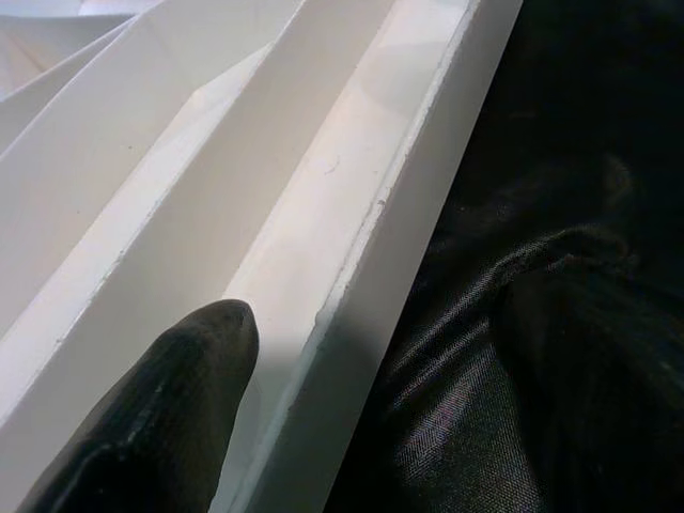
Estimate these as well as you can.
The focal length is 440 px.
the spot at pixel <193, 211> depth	134 mm
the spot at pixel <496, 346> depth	105 mm
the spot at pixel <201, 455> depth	67 mm
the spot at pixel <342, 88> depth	187 mm
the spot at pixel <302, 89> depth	169 mm
